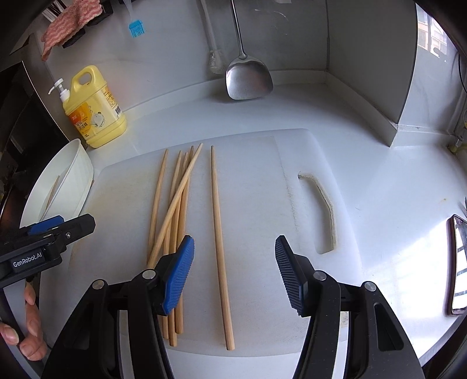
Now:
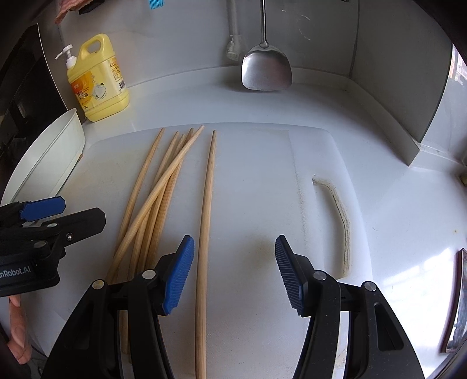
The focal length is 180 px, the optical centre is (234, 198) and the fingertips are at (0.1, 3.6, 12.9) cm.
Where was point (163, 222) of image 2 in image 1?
[183, 230]
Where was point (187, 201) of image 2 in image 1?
[200, 208]
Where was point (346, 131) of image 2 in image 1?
[327, 126]
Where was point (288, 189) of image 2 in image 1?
[278, 187]
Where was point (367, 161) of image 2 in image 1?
[347, 150]
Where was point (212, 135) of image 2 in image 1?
[210, 150]
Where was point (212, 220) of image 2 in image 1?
[222, 222]
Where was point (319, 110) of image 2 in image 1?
[300, 109]
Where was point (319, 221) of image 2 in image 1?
[306, 208]
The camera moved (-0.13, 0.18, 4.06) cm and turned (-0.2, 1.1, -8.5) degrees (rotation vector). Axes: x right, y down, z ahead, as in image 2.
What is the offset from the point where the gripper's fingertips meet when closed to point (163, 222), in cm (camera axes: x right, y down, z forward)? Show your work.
In image 1: (183, 230)
Lens distortion: too large to triangulate
Estimated depth ≈ 14.1 cm
Right of the camera ≈ -6.0 cm
Down from the camera ≈ 2.0 cm
Offset = (right, down, depth) - fingertips = (-6.0, 2.0, 14.1) - (0.1, 3.6, 12.9) = (-6.1, -1.6, 1.2) cm
If I closed now, would that point be between the fingertips? no
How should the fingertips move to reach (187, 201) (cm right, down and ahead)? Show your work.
In image 1: (200, 208)
Lens distortion: small
With the camera's turn undone = (200, 208) rotated by (0.2, -1.1, 8.5) degrees = (195, 202)
Shift in x = 195 - 187 = 8 px, too small to triangulate
Estimated depth ≈ 15.4 cm
Right of the camera = (x - centre x) · depth / focal length = (187 - 234) · 15.4 / 180 = -4.0 cm
Down from the camera = (y - centre y) · depth / focal length = (201 - 198) · 15.4 / 180 = 0.3 cm
Offset = (right, down, depth) - fingertips = (-4.0, 0.3, 15.4) - (0.1, 3.6, 12.9) = (-4.1, -3.3, 2.5) cm
If I closed now, would that point be between the fingertips? no
